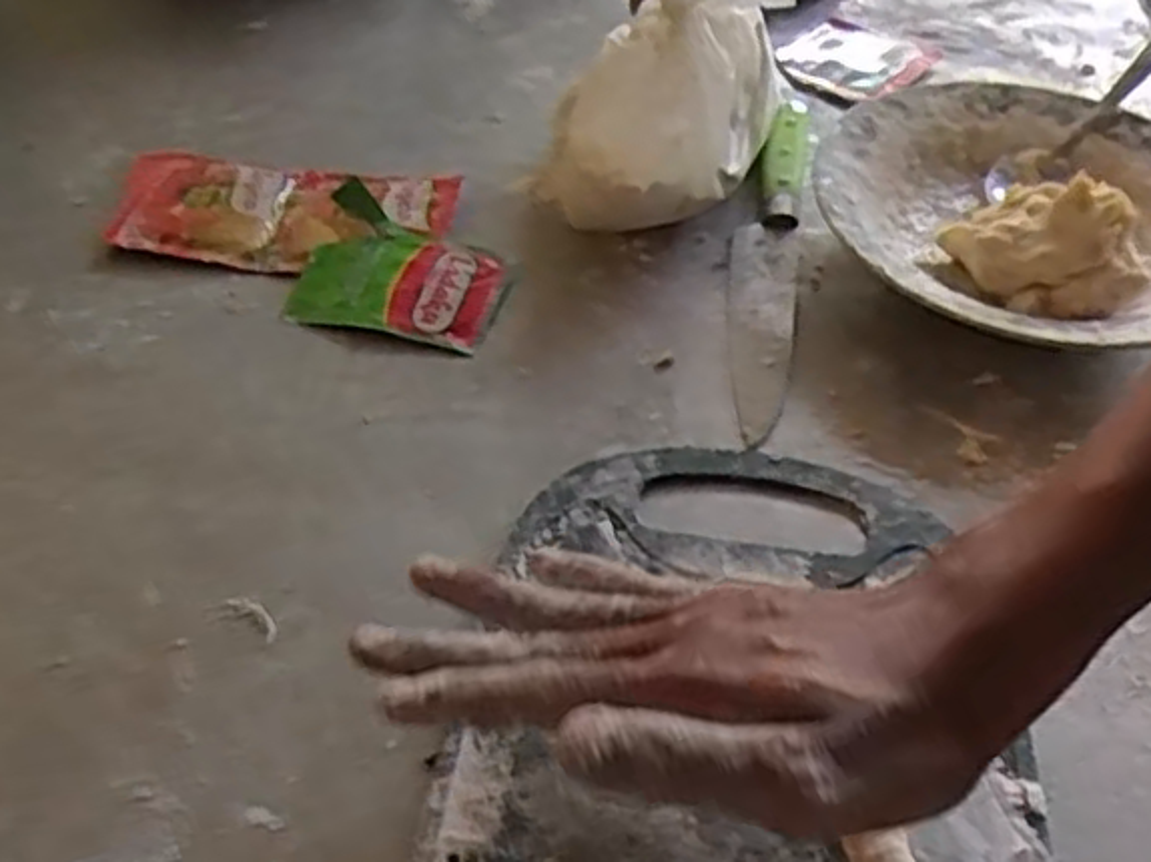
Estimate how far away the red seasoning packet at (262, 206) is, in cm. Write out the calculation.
Opposite edges: (119, 202), (449, 229)
Real size parallel to the image plane ≈ 16.0 cm
Apparent size = √((449 − 119)² + (229 − 202)²) = 331 px
Focal length ≈ 1190 px
Depth = focal length × real size / apparent size = 1190 × 16.0 / 331 = 57.5 cm
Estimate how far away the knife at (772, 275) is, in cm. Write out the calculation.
Opposite edges: (778, 108), (752, 451)
Real size parallel to the image plane ≈ 16.3 cm
Apparent size = √((778 − 752)² + (451 − 108)²) = 344 px
Depth = focal length × real size / apparent size = 1190 × 16.3 / 344 = 56.4 cm
